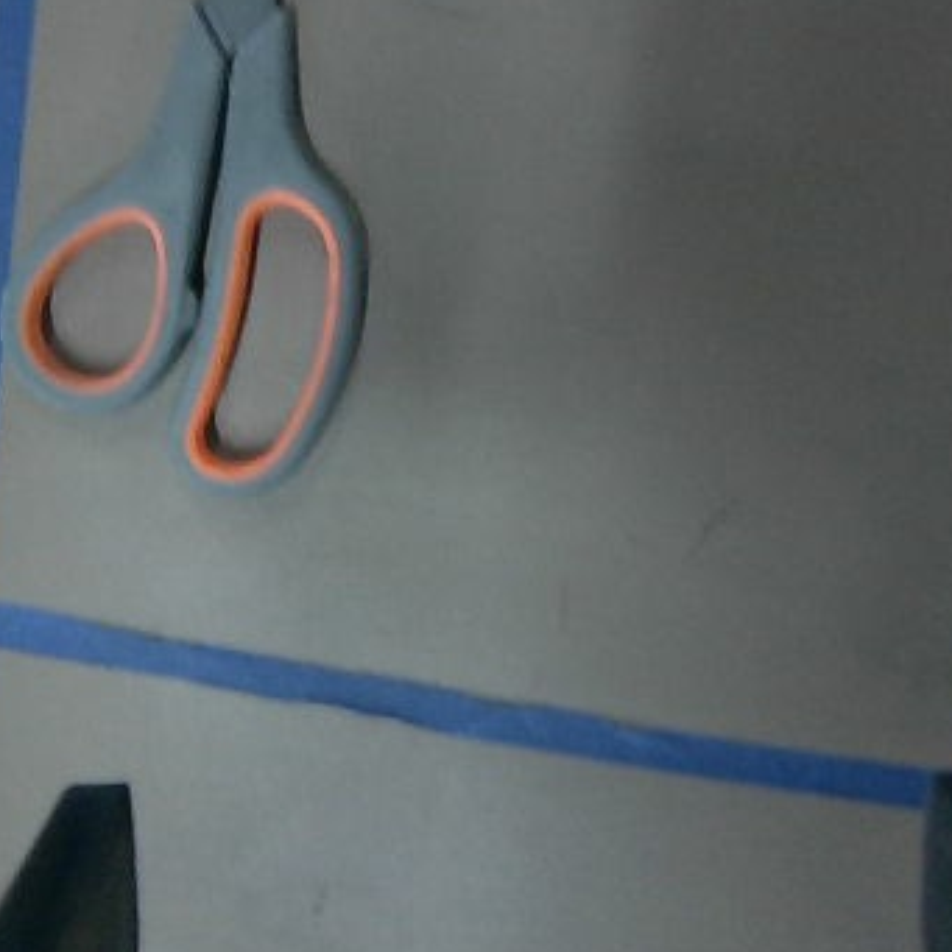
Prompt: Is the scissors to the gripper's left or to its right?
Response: Left, as far as I can tell.

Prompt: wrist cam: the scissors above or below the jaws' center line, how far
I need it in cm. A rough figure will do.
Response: That's 8 cm up, gripper frame.

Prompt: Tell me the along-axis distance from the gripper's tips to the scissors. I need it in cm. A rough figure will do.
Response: 13 cm.

